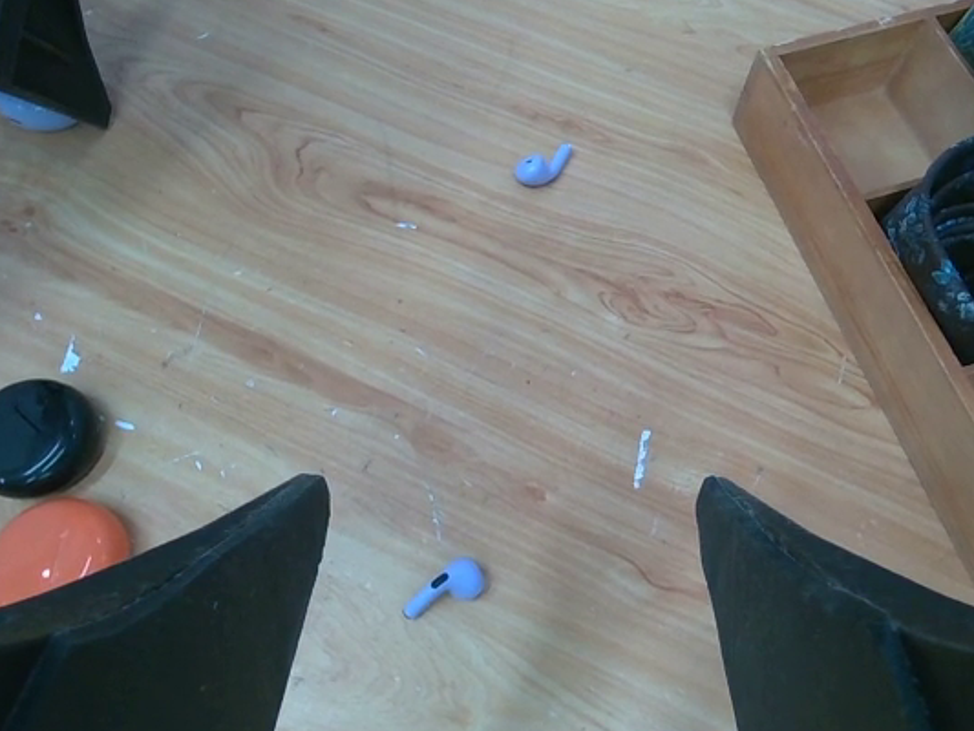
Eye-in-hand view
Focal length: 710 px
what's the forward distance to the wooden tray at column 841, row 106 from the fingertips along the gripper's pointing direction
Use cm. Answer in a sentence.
Along where the gripper points, the separation between its tips and the wooden tray at column 841, row 106 is 27.7 cm.
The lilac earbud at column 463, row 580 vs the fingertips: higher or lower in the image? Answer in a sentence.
The lilac earbud at column 463, row 580 is lower in the image.
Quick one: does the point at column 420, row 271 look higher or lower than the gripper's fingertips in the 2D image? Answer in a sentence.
In the 2D image, the point at column 420, row 271 appears higher than the gripper's fingertips.
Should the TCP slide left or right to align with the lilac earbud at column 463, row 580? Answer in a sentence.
Horizontally, the lilac earbud at column 463, row 580 is offset from the gripper to the left.
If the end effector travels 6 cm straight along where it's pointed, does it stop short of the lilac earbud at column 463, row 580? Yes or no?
No
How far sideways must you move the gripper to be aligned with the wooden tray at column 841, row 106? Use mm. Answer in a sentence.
The arm's lateral step to align the jaws with the wooden tray at column 841, row 106 is 164 mm right.
